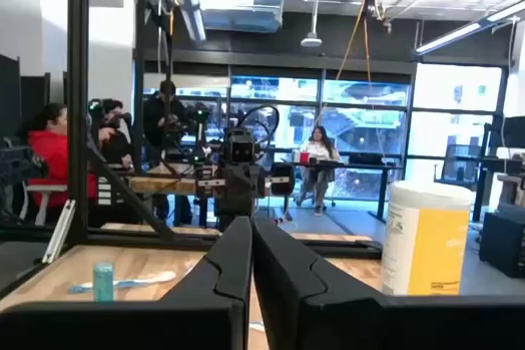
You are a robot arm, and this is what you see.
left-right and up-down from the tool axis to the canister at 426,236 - right by 272 millimetres, down by 183 millimetres
